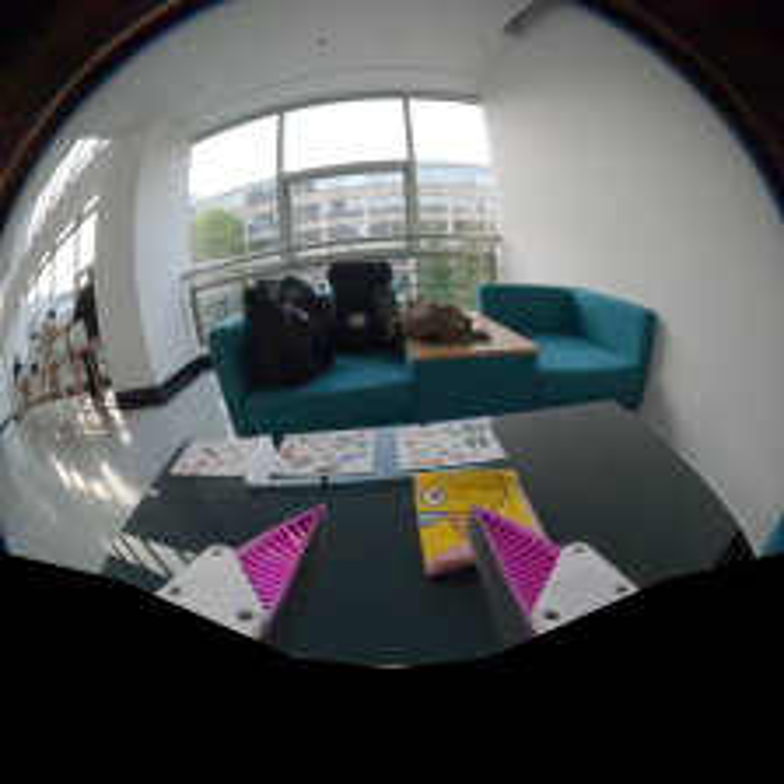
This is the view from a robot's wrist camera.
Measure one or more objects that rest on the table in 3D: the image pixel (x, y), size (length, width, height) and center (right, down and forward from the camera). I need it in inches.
1. yellow cartoon notebook: [442, 498]; [7.6, 6.9, 1.5]; [5.3, 7.2, 16.3] in

